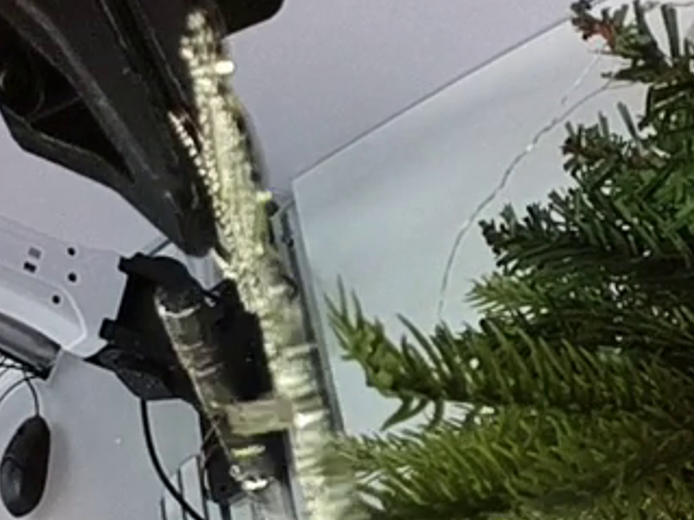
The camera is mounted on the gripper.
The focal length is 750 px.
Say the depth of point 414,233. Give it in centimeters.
I'd estimate 59.0 centimeters.

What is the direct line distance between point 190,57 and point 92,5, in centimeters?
That's roughly 1.8 centimeters.

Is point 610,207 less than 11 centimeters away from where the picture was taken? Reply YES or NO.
NO.

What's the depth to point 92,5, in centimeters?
Approximately 10.3 centimeters.

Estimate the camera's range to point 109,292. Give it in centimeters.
48.9 centimeters or so.

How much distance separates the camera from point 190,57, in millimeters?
Somewhere near 103 millimeters.

